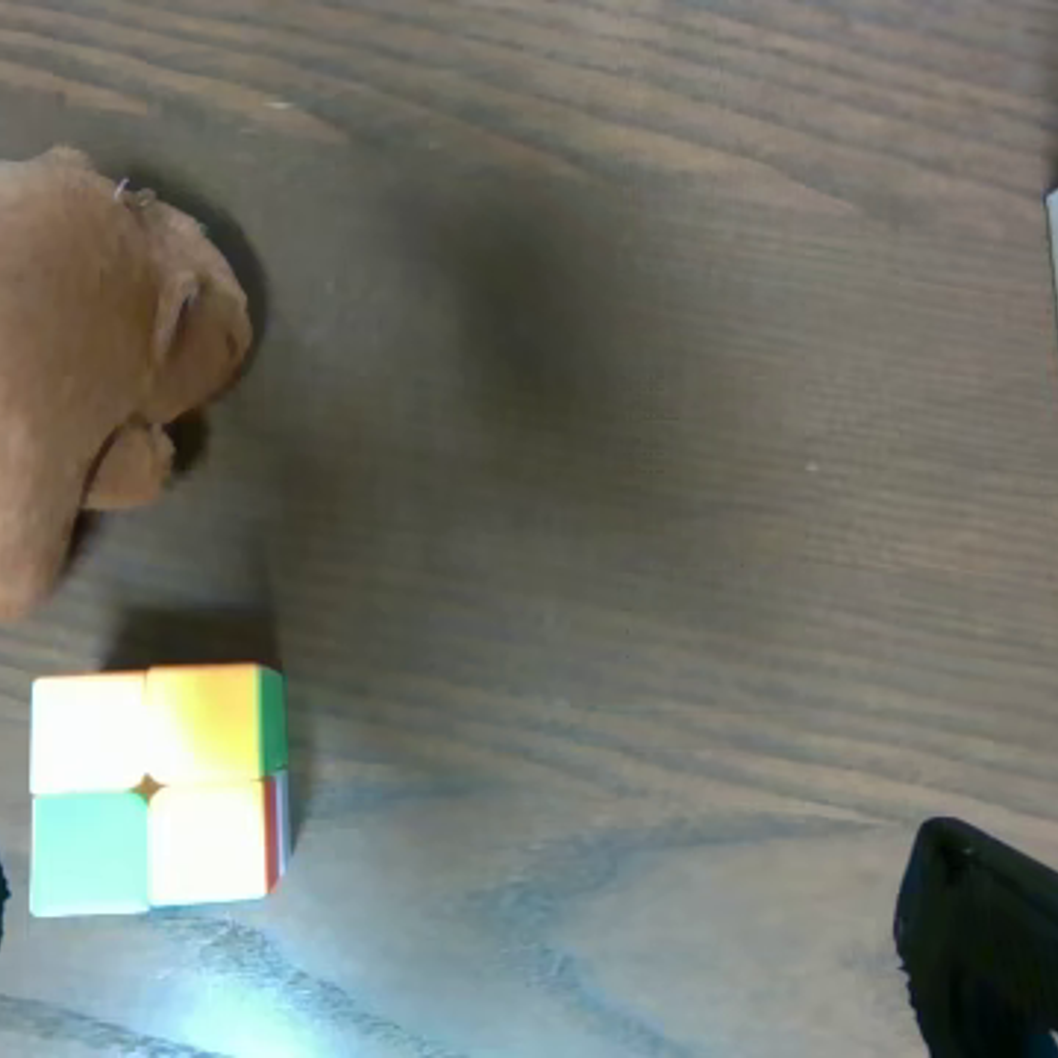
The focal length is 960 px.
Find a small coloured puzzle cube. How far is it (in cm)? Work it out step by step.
Pixel: (157, 745)
Endpoints: (158, 668), (158, 903)
Size in the image = 903 - 668 = 235 px
Actual size ≈ 4.8 cm
Depth = focal length · actual size / size in the image = 960 · 4.8 / 235 = 19.6 cm
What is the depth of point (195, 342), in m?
0.226
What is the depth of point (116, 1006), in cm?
24.0
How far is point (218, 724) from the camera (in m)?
0.204
